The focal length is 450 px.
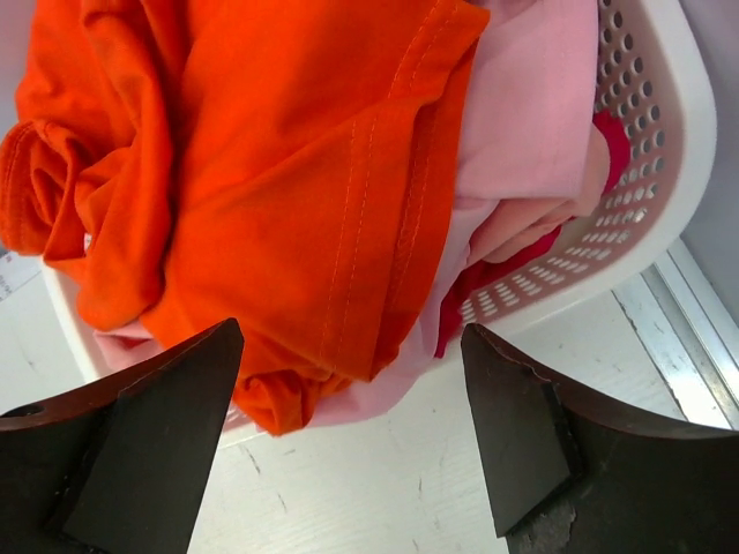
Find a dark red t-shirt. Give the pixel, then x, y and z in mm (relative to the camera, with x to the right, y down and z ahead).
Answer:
[499, 274], at (73, -5, 255)

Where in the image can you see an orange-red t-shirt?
(290, 173)

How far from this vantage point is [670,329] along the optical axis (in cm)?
26.2

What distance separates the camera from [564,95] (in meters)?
0.168

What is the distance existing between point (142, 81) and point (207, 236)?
0.067 meters

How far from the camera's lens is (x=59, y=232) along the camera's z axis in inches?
9.56

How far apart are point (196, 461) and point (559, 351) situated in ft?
0.749

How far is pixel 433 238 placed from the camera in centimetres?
16.4

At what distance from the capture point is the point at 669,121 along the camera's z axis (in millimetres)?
187

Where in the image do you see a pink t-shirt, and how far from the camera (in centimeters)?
(525, 115), 17.2 centimeters

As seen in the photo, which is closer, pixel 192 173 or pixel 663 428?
pixel 663 428

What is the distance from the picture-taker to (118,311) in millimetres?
213

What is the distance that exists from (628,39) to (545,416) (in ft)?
0.633

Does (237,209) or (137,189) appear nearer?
(237,209)

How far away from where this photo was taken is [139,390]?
8.8 cm

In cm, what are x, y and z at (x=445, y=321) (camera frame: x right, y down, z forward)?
(3.5, 1.7, 20.9)

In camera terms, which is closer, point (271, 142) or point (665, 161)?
point (271, 142)

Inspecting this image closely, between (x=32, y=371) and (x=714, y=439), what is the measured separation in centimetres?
49.9

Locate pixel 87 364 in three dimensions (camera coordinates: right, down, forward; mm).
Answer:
(-172, 49, 272)

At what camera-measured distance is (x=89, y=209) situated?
20.7cm
